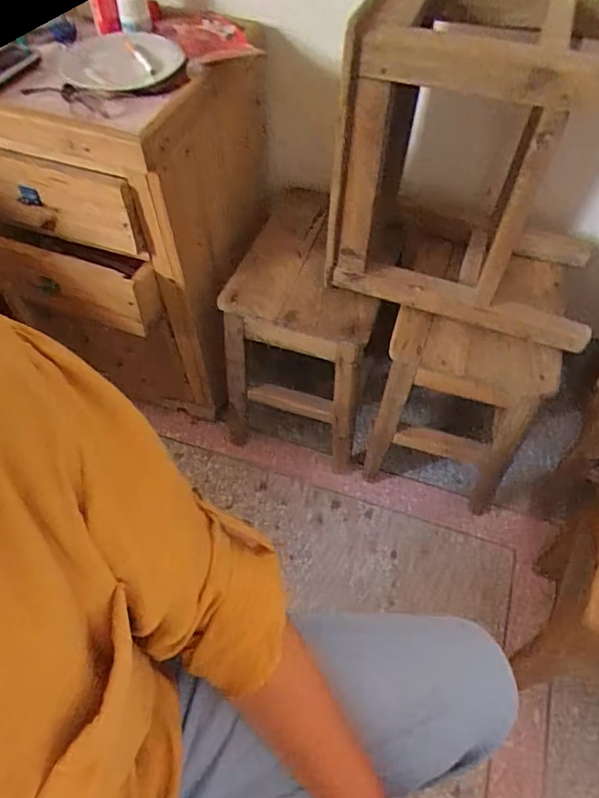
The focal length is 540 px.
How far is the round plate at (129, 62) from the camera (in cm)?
69.7
